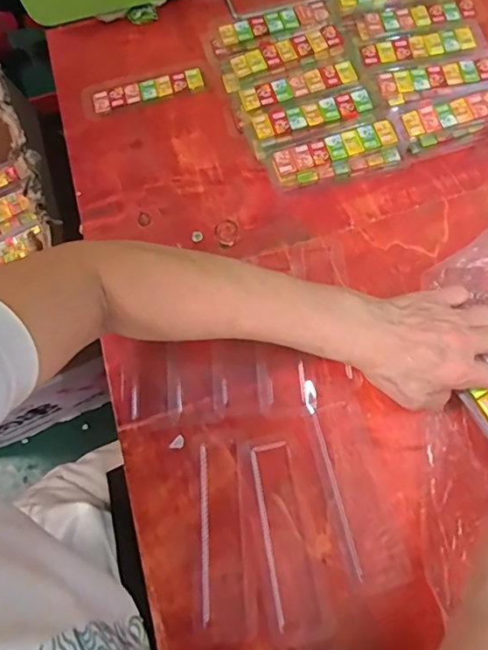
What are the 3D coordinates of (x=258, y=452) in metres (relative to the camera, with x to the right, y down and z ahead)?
(0.014, 0.098, 0.422)

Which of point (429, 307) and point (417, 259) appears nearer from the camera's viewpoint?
point (429, 307)

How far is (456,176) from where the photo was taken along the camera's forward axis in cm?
46.6

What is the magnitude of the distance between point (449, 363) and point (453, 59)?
1.051 feet

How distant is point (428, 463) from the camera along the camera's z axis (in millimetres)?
413

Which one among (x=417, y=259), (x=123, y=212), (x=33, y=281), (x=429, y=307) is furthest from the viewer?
(x=123, y=212)

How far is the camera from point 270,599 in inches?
15.81

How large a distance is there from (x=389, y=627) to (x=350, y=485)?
0.311 feet

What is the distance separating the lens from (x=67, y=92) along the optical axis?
52.4 centimetres

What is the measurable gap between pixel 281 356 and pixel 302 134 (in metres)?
0.216

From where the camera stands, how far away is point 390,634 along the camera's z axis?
1.279 ft

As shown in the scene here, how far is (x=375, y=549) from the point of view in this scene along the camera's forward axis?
403 millimetres

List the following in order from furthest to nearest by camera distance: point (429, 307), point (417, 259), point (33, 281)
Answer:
point (417, 259) > point (429, 307) > point (33, 281)

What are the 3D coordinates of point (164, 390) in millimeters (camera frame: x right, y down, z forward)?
(-66, 52, 444)

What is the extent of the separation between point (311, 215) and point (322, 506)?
0.254 meters

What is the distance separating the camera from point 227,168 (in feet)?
1.601

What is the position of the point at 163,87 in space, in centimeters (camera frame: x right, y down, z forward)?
(-8.8, -26.1, 50.6)

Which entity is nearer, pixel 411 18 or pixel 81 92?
pixel 411 18

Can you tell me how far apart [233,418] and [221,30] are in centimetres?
39.7

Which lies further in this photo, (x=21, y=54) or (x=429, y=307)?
(x=21, y=54)

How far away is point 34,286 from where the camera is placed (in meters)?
0.321

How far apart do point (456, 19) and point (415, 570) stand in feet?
1.708

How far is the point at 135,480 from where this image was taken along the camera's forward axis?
0.431 m
